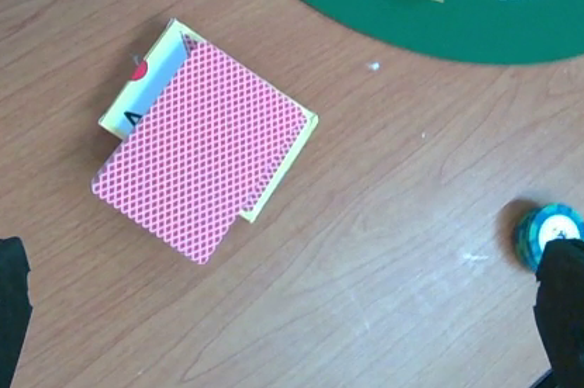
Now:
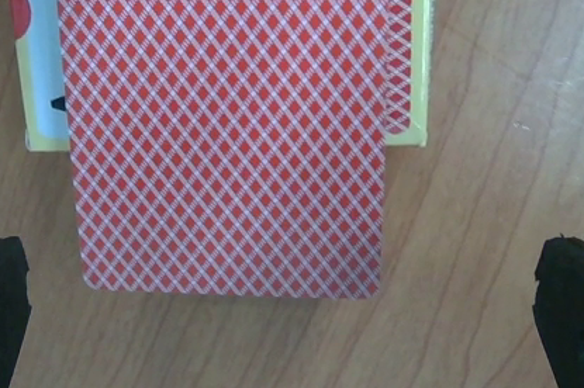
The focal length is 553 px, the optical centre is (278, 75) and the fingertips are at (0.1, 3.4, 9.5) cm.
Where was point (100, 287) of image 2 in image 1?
[97, 193]
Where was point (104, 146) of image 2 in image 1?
[138, 149]
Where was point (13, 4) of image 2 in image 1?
[138, 67]
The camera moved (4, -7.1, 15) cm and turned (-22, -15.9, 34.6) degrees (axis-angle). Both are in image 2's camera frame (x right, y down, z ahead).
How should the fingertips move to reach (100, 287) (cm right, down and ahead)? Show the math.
Match in image 1: (97, 193)
Lens distortion: small
Without the rotation = (97, 193) rotated by (22, 15.9, -34.6) degrees = (283, 21)
Disparity in y = 21 − 287 = -266 px
Pixels from centre = 21 − 75 = -54 px
Depth = (focal length × move down − pixels from centre × move ahead) / disparity = (553 × (-7.1) − (-54) × 15) / (-266) = (-3926.3 − (-810)) / (-266) = -3116.3 / (-266) = 11.7 cm
Right of the camera = (x − centre x) × depth / focal length = (100 − 278) × 11.7 / 553 = -3.8 cm
Down from the camera = (y − centre y) × depth / focal length = (287 − 75) × 11.7 / 553 = 4.5 cm
Offset = (right, down, depth) − fingertips = (-3.8, 4.5, 11.7) − (0.1, 3.4, 9.5) = (-3.9, 1.1, 2.2) cm
If I closed now, would that point be between the fingertips? no
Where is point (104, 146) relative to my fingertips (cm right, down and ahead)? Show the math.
Match in image 1: (138, 149)
Lens distortion: small
Without the rotation = (138, 149) rotated by (22, 15.9, -34.6) degrees = (289, -34)
Disparity in x = 289 − 104 = 185 px
Pixels from centre = 289 − 278 = 11 px
Depth = (focal length × move right − pixels from centre × move ahead) / disparity = (553 × 4 − 11 × 15) / 185 = (2212 − 165) / 185 = 2047 / 185 = 11.1 cm
Right of the camera = (x − centre x) × depth / focal length = (104 − 278) × 11.1 / 553 = -3.5 cm
Down from the camera = (y − centre y) × depth / focal length = (146 − 75) × 11.1 / 553 = 1.4 cm
Offset = (right, down, depth) − fingertips = (-3.5, 1.4, 11.1) − (0.1, 3.4, 9.5) = (-3.6, -2.0, 1.6) cm
If I closed now, would that point be between the fingertips? no
